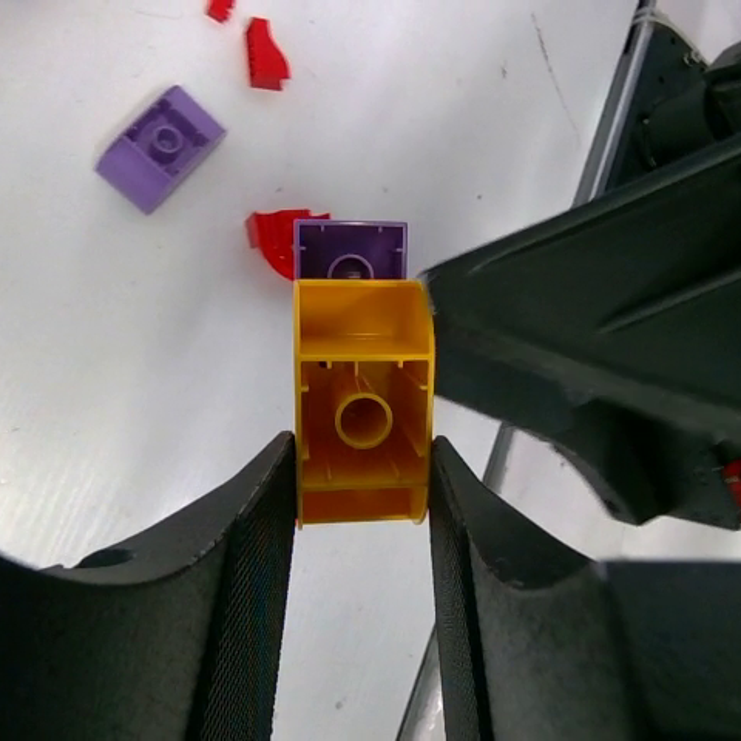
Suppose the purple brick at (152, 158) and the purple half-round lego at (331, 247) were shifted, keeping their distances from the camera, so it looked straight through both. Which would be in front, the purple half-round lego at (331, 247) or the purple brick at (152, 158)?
The purple half-round lego.
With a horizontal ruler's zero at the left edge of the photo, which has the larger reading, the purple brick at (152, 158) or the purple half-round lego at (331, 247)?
The purple half-round lego.
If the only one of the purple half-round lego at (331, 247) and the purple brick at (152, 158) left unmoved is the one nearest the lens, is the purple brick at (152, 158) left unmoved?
No.
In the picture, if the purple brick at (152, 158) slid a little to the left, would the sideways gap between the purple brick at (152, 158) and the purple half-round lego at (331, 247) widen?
Yes.
